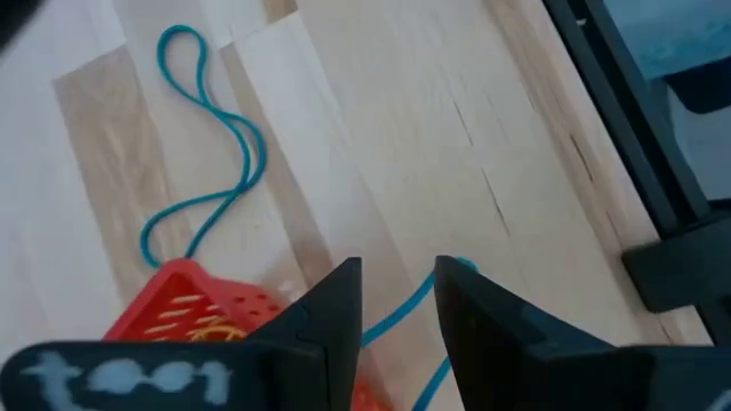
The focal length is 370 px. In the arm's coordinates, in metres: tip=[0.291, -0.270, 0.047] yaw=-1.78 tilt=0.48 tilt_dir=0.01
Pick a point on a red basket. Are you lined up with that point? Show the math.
Red basket: pixel (191, 307)
Spot straight below the gripper: (405, 267)
Gap right in the image ≈ -0.073 m
Gap up in the image ≈ -0.012 m
Image right, in the arm's axes = (cos(yaw), sin(yaw)) = (cos(-1.78), sin(-1.78)) = (-0.208, -0.978)
Image up, in the arm's axes = (-sin(yaw), cos(yaw)) = (0.978, -0.208)
Move = gap right × image right + gap up × image up = -0.073 × (-0.208, -0.978) + (-0.012) × (0.978, -0.208) = (0.003, 0.074) m
Target = tip + move = (0.291, -0.270) + (0.003, 0.074) = (0.294, -0.196) m
Length of the move = √(0.003² + 0.074²) = 0.074 m
Lined up (within 0.02 m)? 0.074 ≥ 0.02, so no
